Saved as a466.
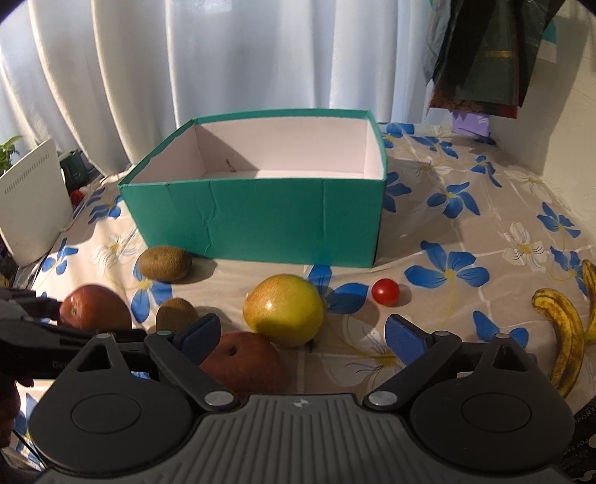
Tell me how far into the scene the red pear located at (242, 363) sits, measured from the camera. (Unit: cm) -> Roughly 17.3cm.
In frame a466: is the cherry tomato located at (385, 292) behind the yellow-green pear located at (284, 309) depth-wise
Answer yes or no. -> Yes
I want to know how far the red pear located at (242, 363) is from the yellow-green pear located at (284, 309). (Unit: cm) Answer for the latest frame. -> My estimate is 5.0cm.
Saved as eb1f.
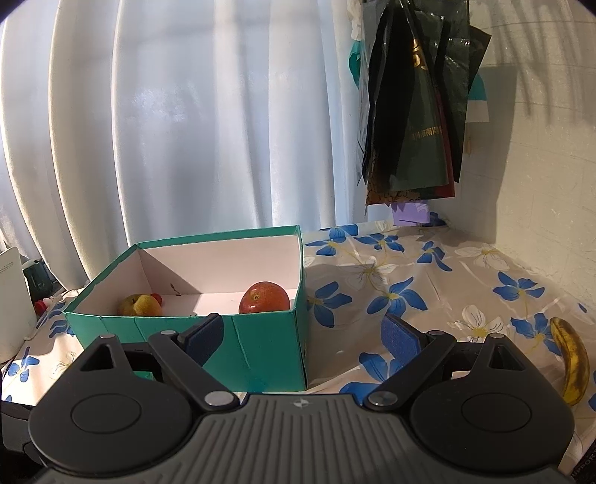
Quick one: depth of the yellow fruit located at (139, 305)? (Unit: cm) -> Somewhere near 32.9cm.
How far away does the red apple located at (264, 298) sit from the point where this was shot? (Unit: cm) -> The red apple located at (264, 298) sits about 34.0cm away.
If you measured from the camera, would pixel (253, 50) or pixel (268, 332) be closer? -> Pixel (268, 332) is closer.
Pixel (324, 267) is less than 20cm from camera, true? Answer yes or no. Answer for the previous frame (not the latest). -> No
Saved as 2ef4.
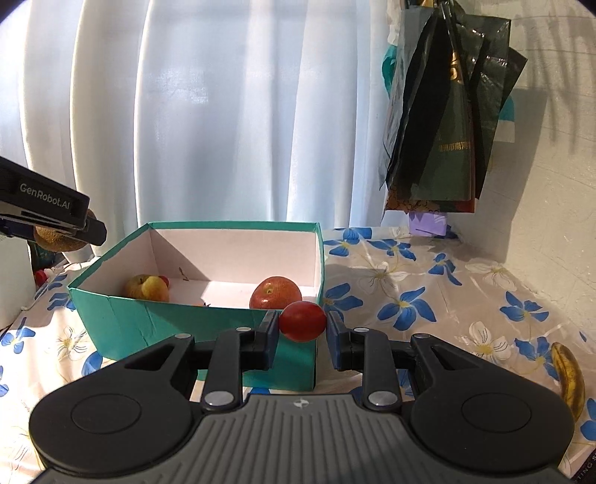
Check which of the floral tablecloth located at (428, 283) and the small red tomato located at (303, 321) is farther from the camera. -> The farther one is the floral tablecloth.
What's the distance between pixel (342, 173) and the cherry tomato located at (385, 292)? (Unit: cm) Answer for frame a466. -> Just about 24.3cm.
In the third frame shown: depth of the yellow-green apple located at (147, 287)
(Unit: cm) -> I'd say 32.6cm.
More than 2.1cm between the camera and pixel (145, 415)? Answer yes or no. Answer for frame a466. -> Yes
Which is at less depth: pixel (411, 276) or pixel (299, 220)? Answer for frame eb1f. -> It looks like pixel (411, 276) is nearer.
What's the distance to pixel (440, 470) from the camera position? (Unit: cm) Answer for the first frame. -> Maybe 3.3cm.
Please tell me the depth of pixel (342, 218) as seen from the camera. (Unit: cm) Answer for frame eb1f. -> 66.9cm.
